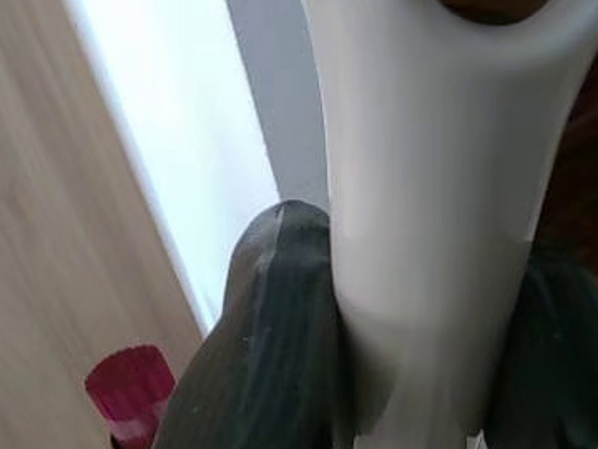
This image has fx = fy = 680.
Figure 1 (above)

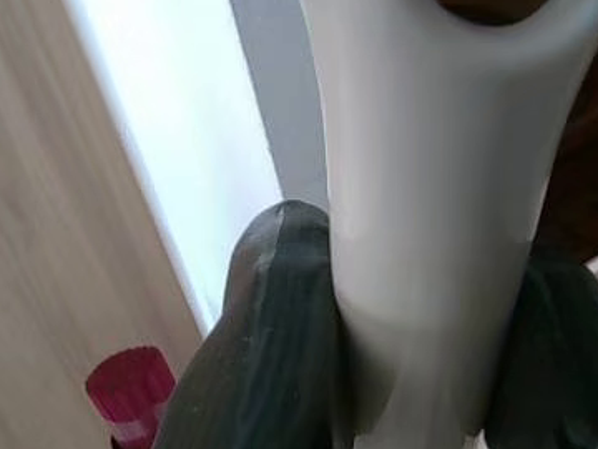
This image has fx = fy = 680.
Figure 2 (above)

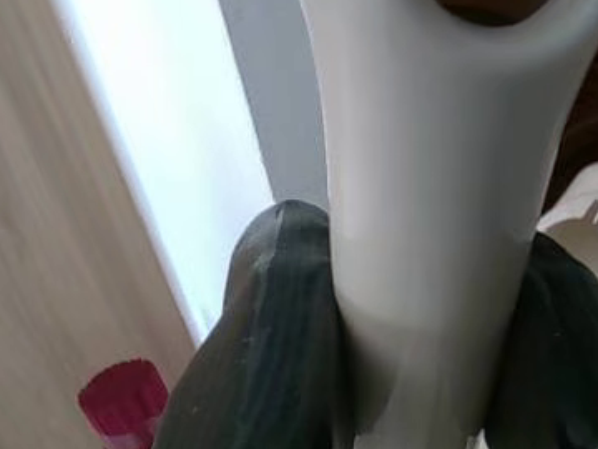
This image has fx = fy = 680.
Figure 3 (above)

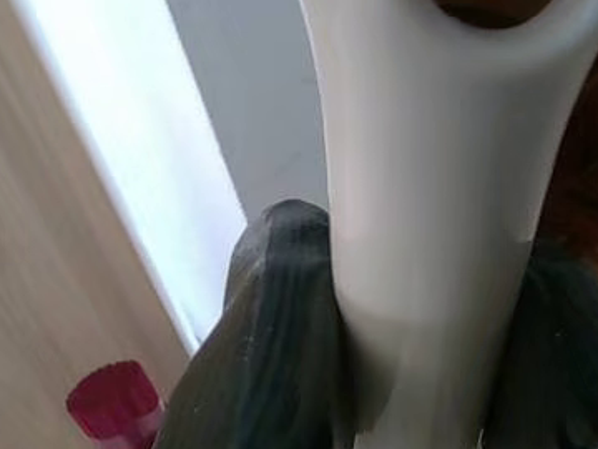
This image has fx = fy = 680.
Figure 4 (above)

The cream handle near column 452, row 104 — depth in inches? About 2.2 in from the camera.
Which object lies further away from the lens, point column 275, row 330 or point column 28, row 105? Point column 28, row 105 is deeper.
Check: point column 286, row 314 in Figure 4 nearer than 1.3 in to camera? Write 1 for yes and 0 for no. 0
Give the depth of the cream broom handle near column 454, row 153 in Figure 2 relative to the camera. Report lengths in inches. About 2.3 in from the camera.
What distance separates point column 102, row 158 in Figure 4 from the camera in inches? It's about 30.0 in away.
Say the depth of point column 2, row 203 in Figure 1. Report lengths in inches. Estimated at 30.9 in.
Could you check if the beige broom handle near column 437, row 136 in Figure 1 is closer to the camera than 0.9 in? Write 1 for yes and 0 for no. 0
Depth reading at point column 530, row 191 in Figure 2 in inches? I'd say 2.5 in.
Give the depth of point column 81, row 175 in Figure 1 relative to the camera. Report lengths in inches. About 32.0 in from the camera.
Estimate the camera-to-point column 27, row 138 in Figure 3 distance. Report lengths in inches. Estimated at 29.9 in.
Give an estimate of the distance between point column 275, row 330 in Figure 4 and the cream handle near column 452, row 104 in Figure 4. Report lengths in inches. About 1.1 in apart.
